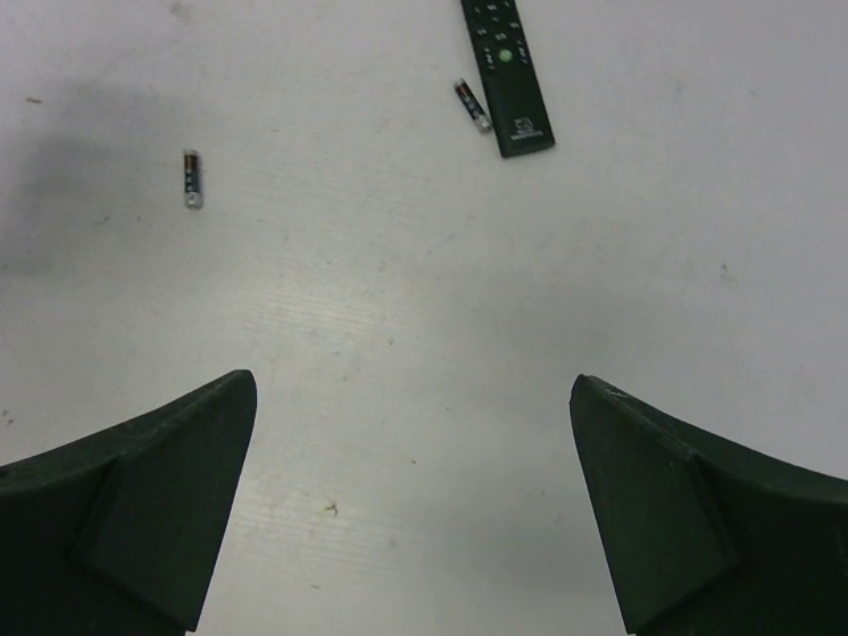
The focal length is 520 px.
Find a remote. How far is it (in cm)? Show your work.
Location: (510, 85)
Edges: (482, 80), (533, 66)
Apparent size = √((533 − 482)² + (80 − 66)²) = 53 px
Actual size ≈ 3.8 cm
Depth = focal length × actual size / apparent size = 520 × 3.8 / 53 = 37.3 cm
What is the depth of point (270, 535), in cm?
34.0
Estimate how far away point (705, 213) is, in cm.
36.6
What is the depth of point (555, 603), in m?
0.331
